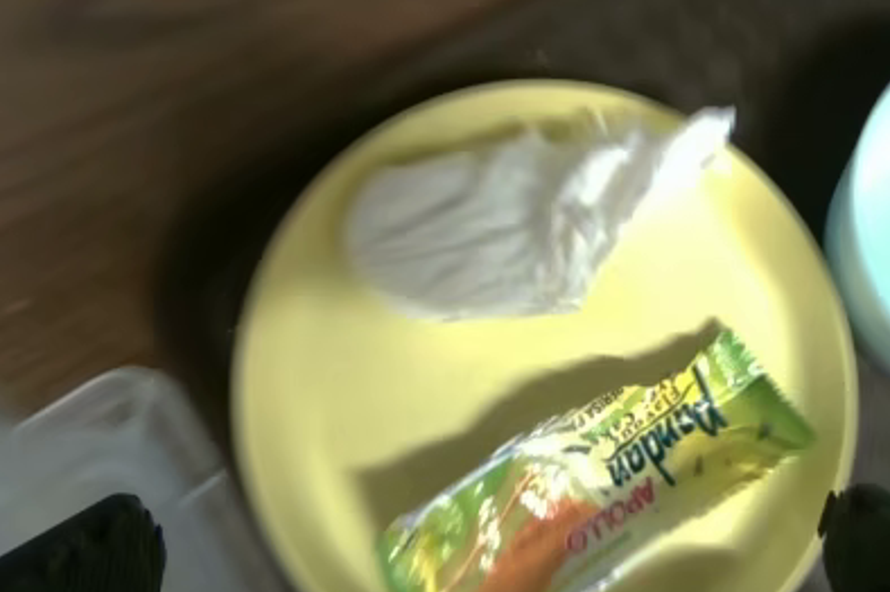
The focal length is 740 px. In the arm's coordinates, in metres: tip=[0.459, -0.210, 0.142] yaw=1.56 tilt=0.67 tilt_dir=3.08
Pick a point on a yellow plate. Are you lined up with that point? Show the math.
Yellow plate: at (380, 396)
Where the gripper would land if it went straight down: (463, 473)
Offset right in the image ~ -0.026 m
Offset up in the image ~ 0.023 m
Image right, in the arm's axes = (cos(yaw), sin(yaw)) = (cos(1.56), sin(1.56)) = (0.011, 1.000)
Image up, in the arm's axes = (-sin(yaw), cos(yaw)) = (-1.000, 0.011)
Move = offset right * image right + offset up * image up = -0.026 * (0.011, 1.000) + 0.023 * (-1.000, 0.011) = (-0.023, -0.026) m
Target = tip + move = (0.459, -0.210) + (-0.023, -0.026) = (0.436, -0.236) m
Distance to move = sqrt((-0.023)**2 + (-0.026)**2) = 0.035 m
Lined up (within 0.02 m)? 0.035 >= 0.02, so no
